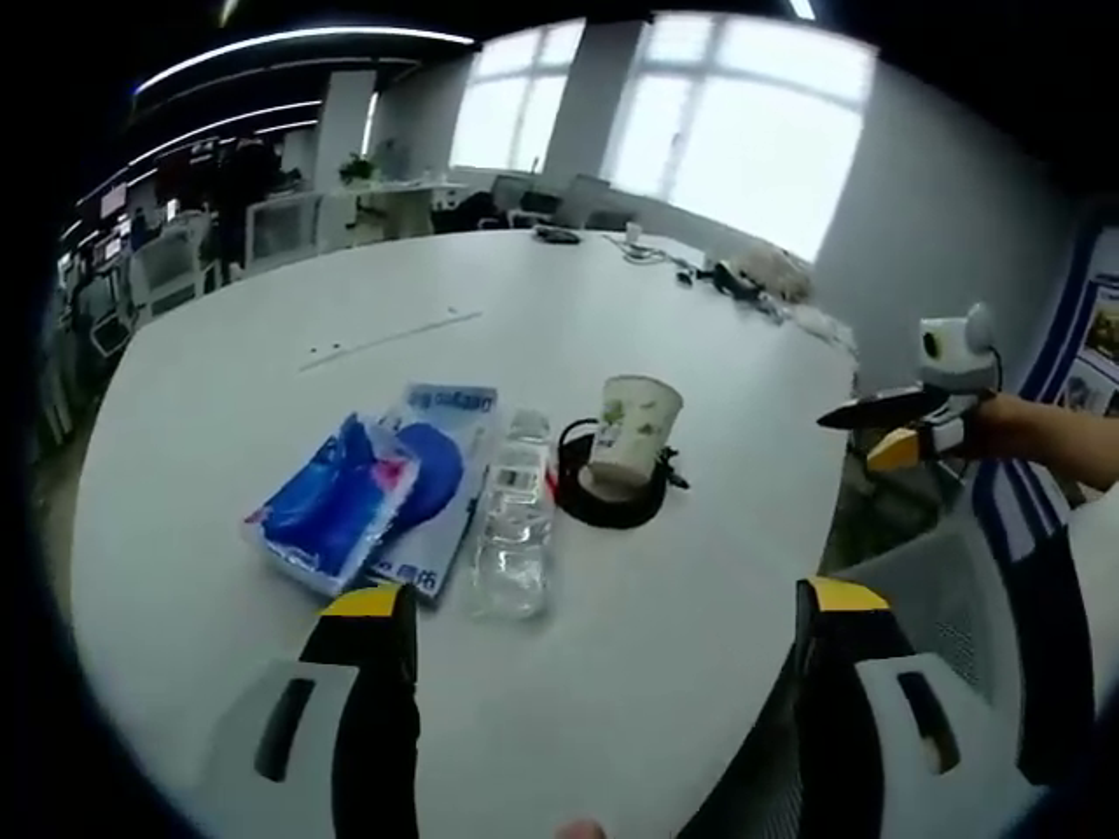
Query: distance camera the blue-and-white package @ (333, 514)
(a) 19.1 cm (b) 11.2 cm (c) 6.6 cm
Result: a
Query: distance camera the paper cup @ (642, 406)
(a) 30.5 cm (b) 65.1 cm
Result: a
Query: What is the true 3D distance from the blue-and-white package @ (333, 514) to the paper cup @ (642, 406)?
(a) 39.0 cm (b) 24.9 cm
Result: b
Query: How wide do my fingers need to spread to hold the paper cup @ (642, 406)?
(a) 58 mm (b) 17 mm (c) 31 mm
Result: a
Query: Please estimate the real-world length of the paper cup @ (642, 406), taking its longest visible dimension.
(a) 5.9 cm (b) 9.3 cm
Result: b
